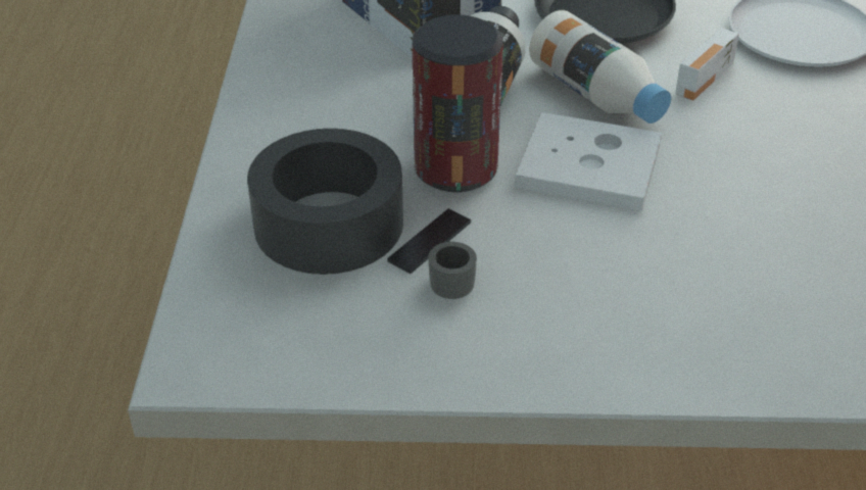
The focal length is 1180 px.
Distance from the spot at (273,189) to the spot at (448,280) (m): 0.142m
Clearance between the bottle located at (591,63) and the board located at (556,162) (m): 0.007m
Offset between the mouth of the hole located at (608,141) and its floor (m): 0.010m
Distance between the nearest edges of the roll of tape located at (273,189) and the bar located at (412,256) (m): 0.006m
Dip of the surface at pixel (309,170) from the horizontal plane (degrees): 90 deg
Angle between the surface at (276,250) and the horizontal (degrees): 90 deg
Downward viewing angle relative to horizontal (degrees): 41 deg
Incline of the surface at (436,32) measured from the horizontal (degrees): 0 deg
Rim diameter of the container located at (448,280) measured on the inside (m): 0.024m
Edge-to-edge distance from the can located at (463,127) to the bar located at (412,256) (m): 0.020m
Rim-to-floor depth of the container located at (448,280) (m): 0.023m
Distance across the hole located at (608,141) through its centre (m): 0.022m
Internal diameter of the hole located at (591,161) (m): 0.019m
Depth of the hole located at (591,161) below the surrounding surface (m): 0.005m
